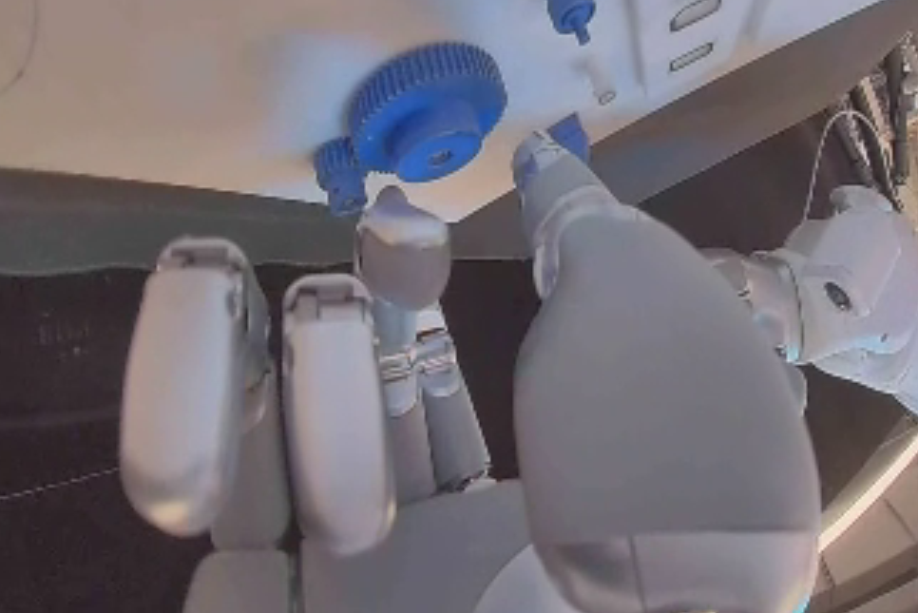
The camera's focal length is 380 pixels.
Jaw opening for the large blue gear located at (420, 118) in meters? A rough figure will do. 0.06 meters
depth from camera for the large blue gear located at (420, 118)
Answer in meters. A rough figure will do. 0.13 meters
